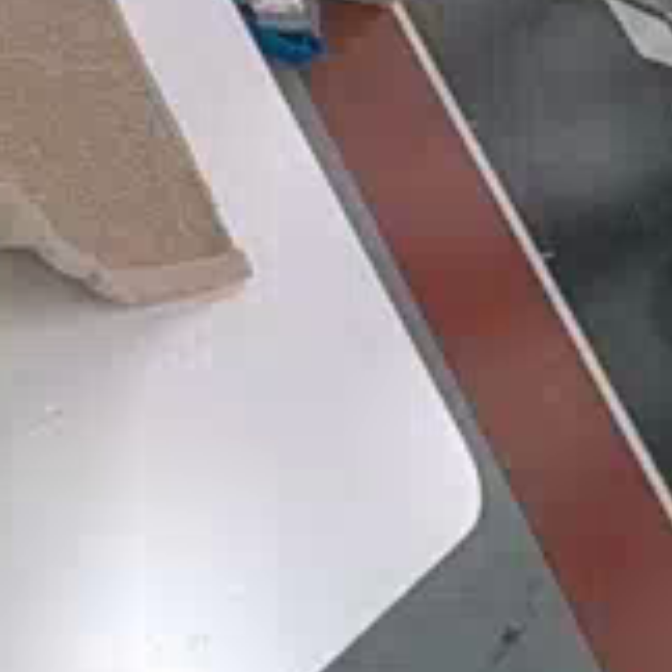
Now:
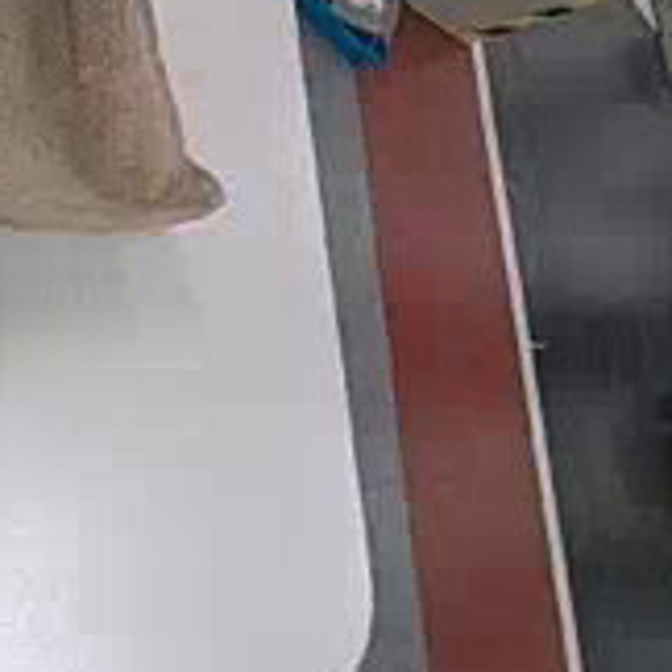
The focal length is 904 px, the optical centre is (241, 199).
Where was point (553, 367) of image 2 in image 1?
[569, 268]
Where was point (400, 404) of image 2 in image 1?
[444, 349]
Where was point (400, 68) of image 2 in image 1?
[335, 52]
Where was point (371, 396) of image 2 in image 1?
[416, 350]
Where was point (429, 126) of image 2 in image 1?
[381, 94]
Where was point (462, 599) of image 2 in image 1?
[561, 502]
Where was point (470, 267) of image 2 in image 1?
[462, 206]
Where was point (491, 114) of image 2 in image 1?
[432, 62]
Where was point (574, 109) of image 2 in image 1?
[505, 31]
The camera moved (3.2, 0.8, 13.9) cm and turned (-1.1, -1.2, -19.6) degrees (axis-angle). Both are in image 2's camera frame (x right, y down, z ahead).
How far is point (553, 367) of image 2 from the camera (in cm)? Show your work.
Match in image 1: (569, 268)
Lens distortion: small
Without the rotation = (569, 268) rotated by (1.1, 1.2, 19.6) degrees = (550, 361)
Parallax in y = 361 − 367 = -6 px, too small to triangulate
Estimated depth ≈ 298.8 cm
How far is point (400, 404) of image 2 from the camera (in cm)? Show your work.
Match in image 1: (444, 349)
Lens distortion: small
Without the rotation = (444, 349) rotated by (1.1, 1.2, 19.6) degrees = (404, 395)
Parallax in y = 395 − 404 = -9 px, too small to triangulate
Estimated depth ≈ 208.6 cm
